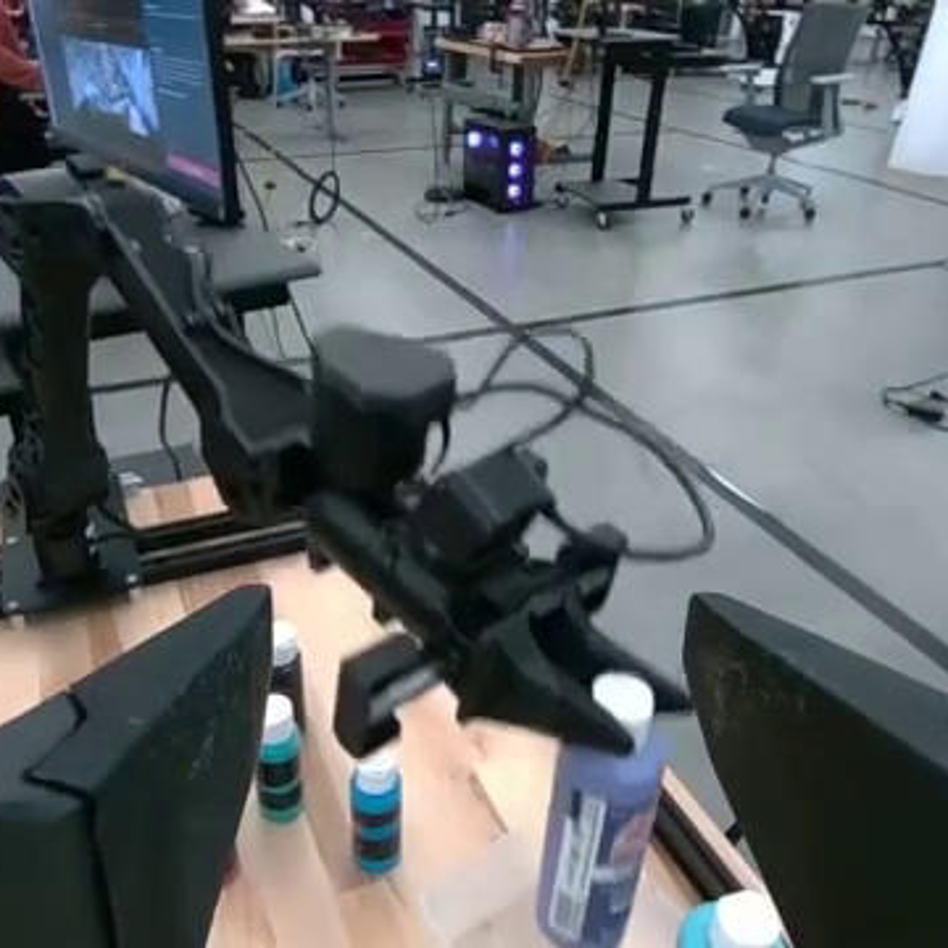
the tall purplish bottle at <604, 801> ahead of fingertips along the gripper's pointing direction (inches) ... 9.0
the white cap at <622, 693> ahead of fingertips along the gripper's pointing direction (inches) ... 9.3
the white cap at <622, 693> sideways distance from gripper (inches; count right as positive) ... +3.5
the tall purplish bottle at <604, 801> offset from gripper (L/R) (inches; count right as positive) ... +3.3
the white cap at <622, 693> vertical alignment error from the gripper's centerline, hand camera (inches; use signs: + is up) ... -6.9
in-hand camera vertical offset from the gripper's centerline to the tall purplish bottle at <604, 801> (inches; count up as positive) ... -9.0
